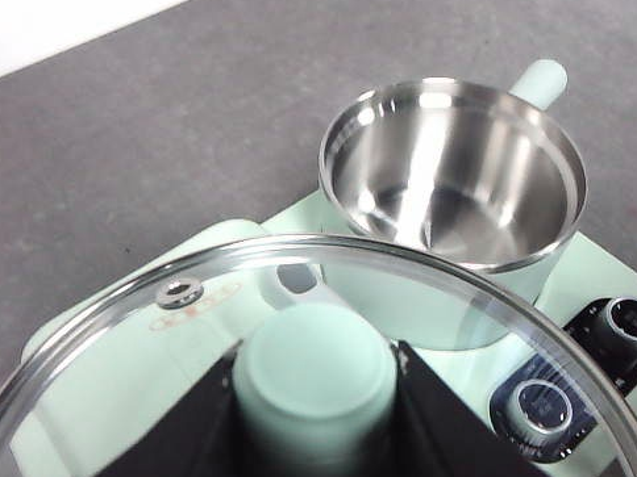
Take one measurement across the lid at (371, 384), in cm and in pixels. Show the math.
Real size ≈ 14.9 cm
Edges: (8, 382), (613, 386)
Size in the image = sqrt((613 - 8)^2 + (386 - 382)^2) = 605 px
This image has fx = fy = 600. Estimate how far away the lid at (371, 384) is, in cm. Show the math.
Depth = focal length * real size / size in the image = 600 * 14.9 / 605 = 14.8 cm
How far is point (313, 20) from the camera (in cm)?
69.8
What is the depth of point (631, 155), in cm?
56.1
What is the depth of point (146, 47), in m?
0.661
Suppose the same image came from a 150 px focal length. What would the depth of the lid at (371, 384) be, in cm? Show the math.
Depth = focal length * real size / size in the image = 150 * 14.9 / 605 = 3.7 cm
